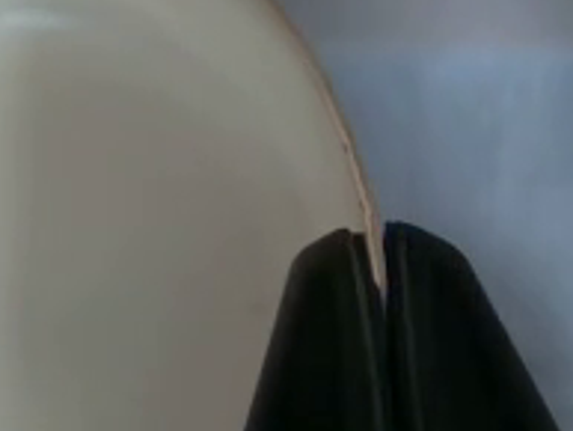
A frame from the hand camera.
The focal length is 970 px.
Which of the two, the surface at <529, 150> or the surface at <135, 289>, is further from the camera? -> The surface at <529, 150>
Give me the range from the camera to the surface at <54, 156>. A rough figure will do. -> 18 cm
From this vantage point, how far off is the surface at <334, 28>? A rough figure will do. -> 71 cm
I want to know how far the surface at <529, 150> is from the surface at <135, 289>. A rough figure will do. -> 72 cm
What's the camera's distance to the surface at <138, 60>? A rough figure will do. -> 17 cm
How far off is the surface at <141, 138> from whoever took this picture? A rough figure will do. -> 17 cm
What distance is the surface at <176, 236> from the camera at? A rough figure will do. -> 17 cm
